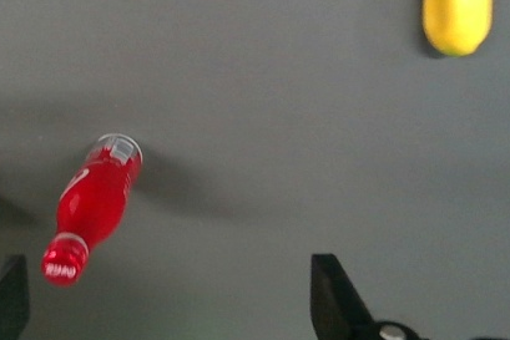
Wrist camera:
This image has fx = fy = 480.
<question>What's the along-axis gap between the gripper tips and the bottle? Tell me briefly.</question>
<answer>Close to 19.7 cm.</answer>
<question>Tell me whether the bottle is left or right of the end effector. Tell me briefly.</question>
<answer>Easy: left.</answer>
